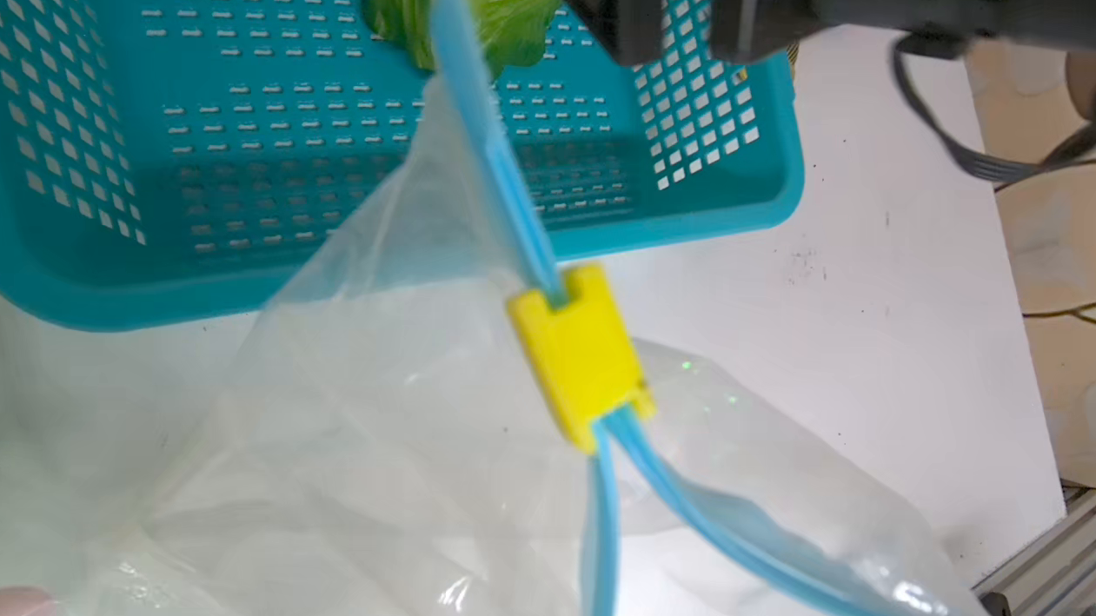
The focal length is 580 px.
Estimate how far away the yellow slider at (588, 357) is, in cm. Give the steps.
Physical span ≈ 1.5 cm
Edge pixels: (538, 379), (630, 340)
Apparent span = sqrt((630 - 538)^2 + (379 - 340)^2) = 100 px
Distance = focal length * physical span / apparent span = 580 * 1.5 / 100 = 8.7 cm
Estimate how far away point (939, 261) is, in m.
0.533
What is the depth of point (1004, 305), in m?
0.574
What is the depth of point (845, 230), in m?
0.482
